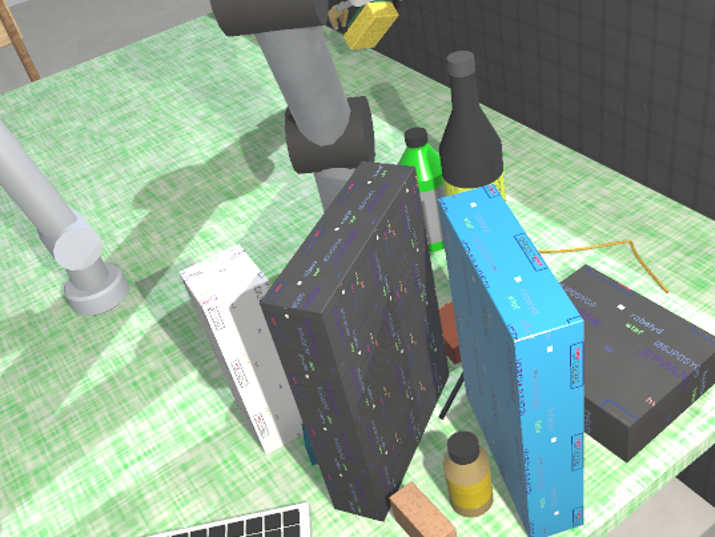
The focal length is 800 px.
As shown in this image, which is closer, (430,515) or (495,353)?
(495,353)

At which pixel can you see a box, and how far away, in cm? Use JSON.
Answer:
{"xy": [362, 336], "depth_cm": 69.5}

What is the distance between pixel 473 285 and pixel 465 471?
18.9 centimetres

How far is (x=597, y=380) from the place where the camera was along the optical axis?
81.1 centimetres

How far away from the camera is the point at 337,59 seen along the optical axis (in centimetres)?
164.2

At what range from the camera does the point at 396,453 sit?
0.808m

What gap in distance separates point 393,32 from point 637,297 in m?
1.049

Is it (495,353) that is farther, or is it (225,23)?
(225,23)

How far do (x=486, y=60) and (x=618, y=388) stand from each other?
878 millimetres

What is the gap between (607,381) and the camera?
0.807 m

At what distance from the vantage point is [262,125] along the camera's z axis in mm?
1482

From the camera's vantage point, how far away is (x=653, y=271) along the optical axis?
39.51 inches

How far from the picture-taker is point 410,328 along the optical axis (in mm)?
798

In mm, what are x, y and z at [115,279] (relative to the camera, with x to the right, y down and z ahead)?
(-335, 15, 1144)

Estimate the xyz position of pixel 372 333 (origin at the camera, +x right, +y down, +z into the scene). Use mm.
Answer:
(13, 58, 712)

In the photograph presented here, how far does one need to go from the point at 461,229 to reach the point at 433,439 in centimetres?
28.4

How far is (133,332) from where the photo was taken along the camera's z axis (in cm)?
110.4

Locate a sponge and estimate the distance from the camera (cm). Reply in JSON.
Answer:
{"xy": [370, 24], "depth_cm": 144.4}
